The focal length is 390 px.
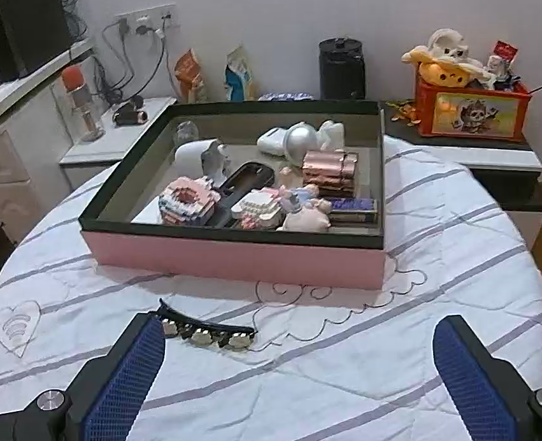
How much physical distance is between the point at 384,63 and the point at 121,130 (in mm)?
880

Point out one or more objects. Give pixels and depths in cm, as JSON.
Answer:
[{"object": "box", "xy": [234, 255], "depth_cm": 32.1}, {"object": "clip", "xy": [208, 332], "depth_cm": 29.4}]

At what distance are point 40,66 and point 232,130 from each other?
968mm

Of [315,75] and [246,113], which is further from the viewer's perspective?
[315,75]

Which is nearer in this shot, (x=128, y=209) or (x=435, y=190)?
(x=435, y=190)

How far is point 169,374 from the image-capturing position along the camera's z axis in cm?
27.7

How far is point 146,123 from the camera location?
3.999ft

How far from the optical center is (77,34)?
1227mm

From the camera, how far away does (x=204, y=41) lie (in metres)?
1.205

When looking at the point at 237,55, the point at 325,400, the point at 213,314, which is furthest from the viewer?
the point at 237,55

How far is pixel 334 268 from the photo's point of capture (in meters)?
0.307

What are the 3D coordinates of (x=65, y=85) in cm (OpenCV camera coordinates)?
(-64.8, -41.7, 105.7)

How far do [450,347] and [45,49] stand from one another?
4.542 ft

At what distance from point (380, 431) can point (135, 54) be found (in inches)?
54.27

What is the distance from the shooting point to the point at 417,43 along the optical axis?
3.549 ft

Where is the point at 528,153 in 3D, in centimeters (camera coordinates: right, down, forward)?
(72.5, -18.9, 93.0)

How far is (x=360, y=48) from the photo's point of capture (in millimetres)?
1051

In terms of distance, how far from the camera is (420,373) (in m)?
0.249
